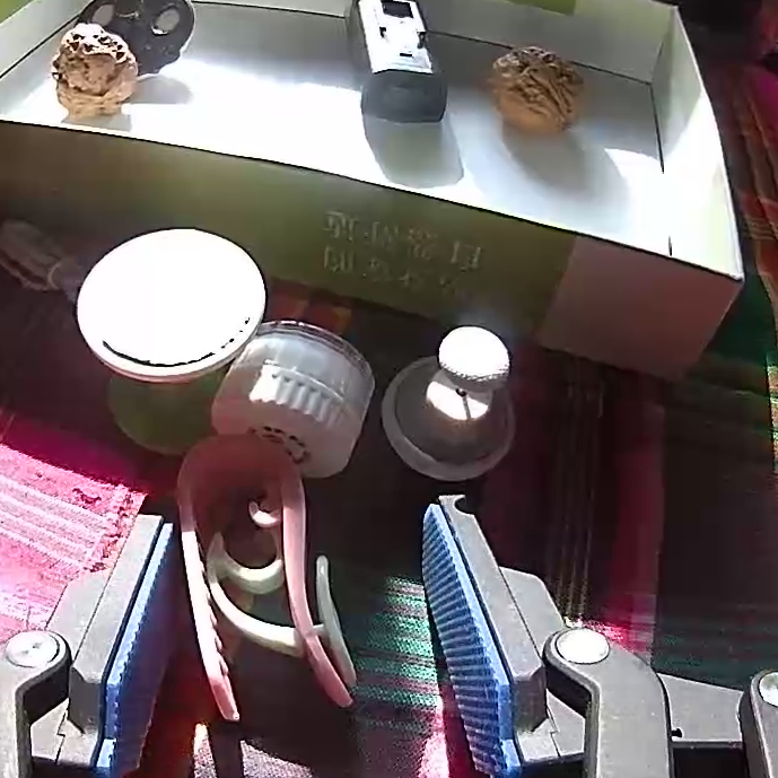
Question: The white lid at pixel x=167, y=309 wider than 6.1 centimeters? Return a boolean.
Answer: False

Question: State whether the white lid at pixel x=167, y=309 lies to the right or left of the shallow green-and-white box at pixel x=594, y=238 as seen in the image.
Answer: Left.

